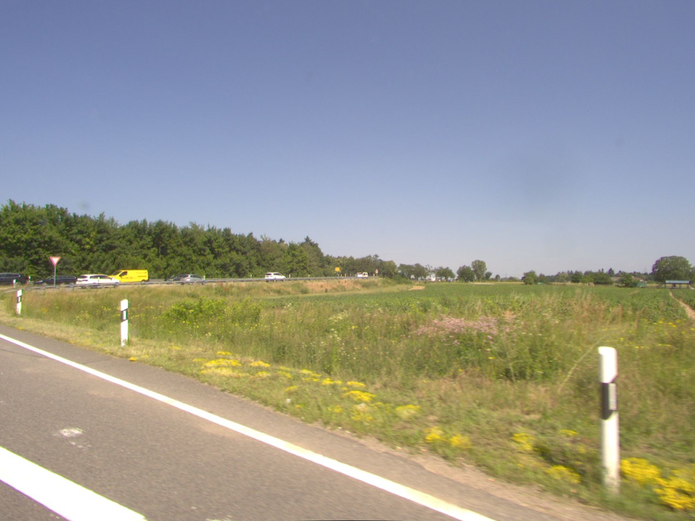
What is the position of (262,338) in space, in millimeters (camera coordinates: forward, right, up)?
(9755, -1946, -1720)

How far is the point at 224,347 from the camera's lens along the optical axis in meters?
9.47

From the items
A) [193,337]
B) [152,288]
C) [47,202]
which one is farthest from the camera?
[47,202]

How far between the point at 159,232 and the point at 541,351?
74067mm

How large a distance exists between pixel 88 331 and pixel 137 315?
266 centimetres

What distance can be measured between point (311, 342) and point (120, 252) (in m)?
63.8

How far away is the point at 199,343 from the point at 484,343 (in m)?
6.54

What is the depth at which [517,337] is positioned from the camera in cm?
793

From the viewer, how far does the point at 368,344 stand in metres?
9.15

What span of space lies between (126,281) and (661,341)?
48132 millimetres

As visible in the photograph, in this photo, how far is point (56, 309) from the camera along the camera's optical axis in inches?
794

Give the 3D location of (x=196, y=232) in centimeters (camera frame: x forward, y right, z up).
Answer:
(7646, -2714, 485)

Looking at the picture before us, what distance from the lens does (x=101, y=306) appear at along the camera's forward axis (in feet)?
53.6

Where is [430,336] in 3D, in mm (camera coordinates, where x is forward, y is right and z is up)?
(7779, 1513, -1340)

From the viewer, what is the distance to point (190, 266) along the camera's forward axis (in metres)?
72.4

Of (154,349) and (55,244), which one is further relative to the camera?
(55,244)

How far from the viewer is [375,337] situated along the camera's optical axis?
9.32 meters

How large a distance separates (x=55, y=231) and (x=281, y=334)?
5861cm

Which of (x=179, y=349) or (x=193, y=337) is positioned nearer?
(x=179, y=349)

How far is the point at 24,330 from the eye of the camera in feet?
37.1

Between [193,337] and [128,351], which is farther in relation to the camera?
[193,337]

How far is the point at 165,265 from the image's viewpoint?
2688 inches

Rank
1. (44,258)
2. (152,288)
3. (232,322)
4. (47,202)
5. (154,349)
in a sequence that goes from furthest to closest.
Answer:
(47,202) > (44,258) > (152,288) > (232,322) > (154,349)
